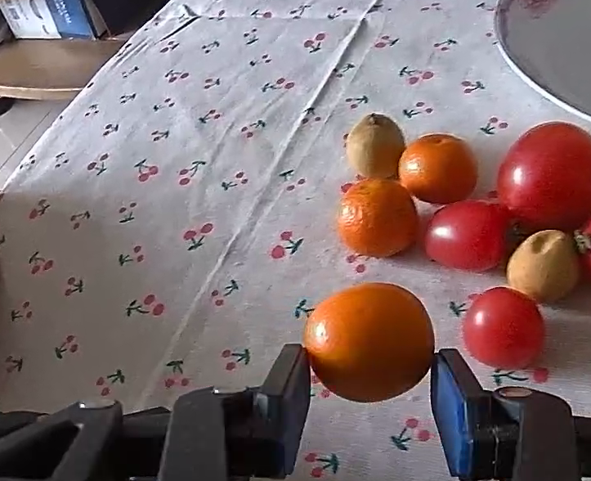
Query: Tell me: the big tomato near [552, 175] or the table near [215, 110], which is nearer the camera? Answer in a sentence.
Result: The big tomato near [552, 175] and the table near [215, 110] differ in depth, and the closer of them is the big tomato.
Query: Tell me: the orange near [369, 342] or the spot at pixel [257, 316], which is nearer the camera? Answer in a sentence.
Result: The orange near [369, 342] and the spot at pixel [257, 316] differ in depth, and the closer of them is the orange near [369, 342].
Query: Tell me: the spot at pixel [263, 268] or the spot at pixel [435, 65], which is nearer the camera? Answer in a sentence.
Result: The spot at pixel [263, 268] and the spot at pixel [435, 65] differ in depth, and the closer of them is the spot at pixel [263, 268].
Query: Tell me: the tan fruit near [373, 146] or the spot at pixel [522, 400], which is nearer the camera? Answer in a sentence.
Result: The tan fruit near [373, 146] and the spot at pixel [522, 400] differ in depth, and the closer of them is the spot at pixel [522, 400].
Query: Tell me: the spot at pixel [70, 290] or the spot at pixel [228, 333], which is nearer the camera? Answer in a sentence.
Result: The spot at pixel [70, 290] and the spot at pixel [228, 333] differ in depth, and the closer of them is the spot at pixel [228, 333].
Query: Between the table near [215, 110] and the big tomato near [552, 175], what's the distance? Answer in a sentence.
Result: A straight line from the table near [215, 110] to the big tomato near [552, 175] would be 20.3cm long.
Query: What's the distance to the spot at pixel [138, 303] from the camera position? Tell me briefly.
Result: The depth at the spot at pixel [138, 303] is 26.5cm.
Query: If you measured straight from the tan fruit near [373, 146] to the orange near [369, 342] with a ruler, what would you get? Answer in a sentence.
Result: Measured in 3D, the distance from the tan fruit near [373, 146] to the orange near [369, 342] is 13.6cm.
